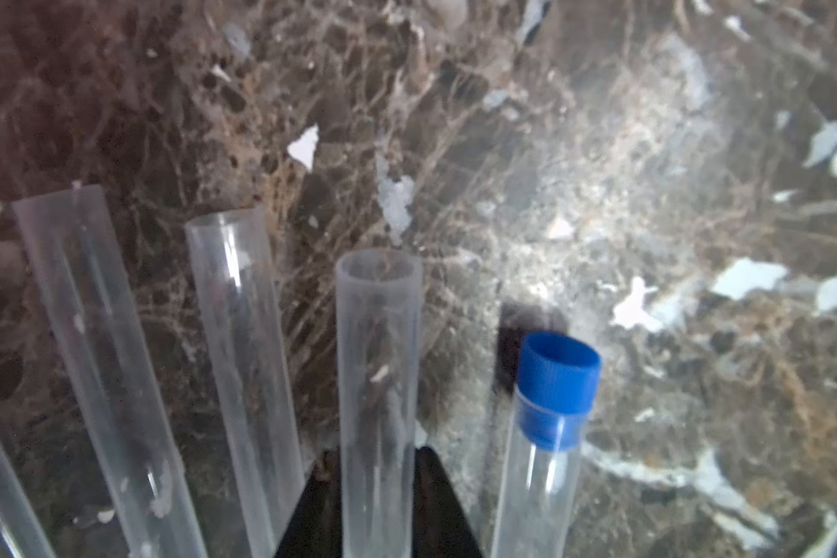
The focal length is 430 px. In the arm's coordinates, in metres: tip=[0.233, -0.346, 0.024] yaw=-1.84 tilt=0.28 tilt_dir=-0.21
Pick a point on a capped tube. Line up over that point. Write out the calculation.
Capped tube: pixel (532, 515)
Going straight down, the gripper lands at: (372, 467)
Error right in the picture ≈ 0.039 m
Error up in the picture ≈ -0.018 m
Picture right, in the arm's axes = (cos(yaw), sin(yaw)) = (cos(-1.84), sin(-1.84)) = (-0.266, -0.964)
Picture up, in the arm's axes = (-sin(yaw), cos(yaw)) = (0.964, -0.266)
Move = error right · picture right + error up · picture up = 0.039 · (-0.266, -0.964) + (-0.018) · (0.964, -0.266) = (-0.028, -0.033) m
Target = tip + move = (0.233, -0.346) + (-0.028, -0.033) = (0.205, -0.379) m
Length of the move = √((-0.028)² + (-0.033)²) = 0.043 m
Lined up before moving (within 0.02 m)? 0.043 ≥ 0.02, so no
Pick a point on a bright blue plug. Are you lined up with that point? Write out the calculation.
Bright blue plug: pixel (558, 382)
Going straight down, the gripper lands at: (372, 467)
Error right in the picture ≈ 0.036 m
Error up in the picture ≈ 0.023 m
Picture right, in the arm's axes = (cos(yaw), sin(yaw)) = (cos(-1.84), sin(-1.84)) = (-0.266, -0.964)
Picture up, in the arm's axes = (-sin(yaw), cos(yaw)) = (0.964, -0.266)
Move = error right · picture right + error up · picture up = 0.036 · (-0.266, -0.964) + 0.023 · (0.964, -0.266) = (0.013, -0.041) m
Target = tip + move = (0.233, -0.346) + (0.013, -0.041) = (0.246, -0.387) m
Length of the move = √(0.013² + (-0.041)²) = 0.043 m
Lined up (within 0.02 m)? 0.043 ≥ 0.02, so no
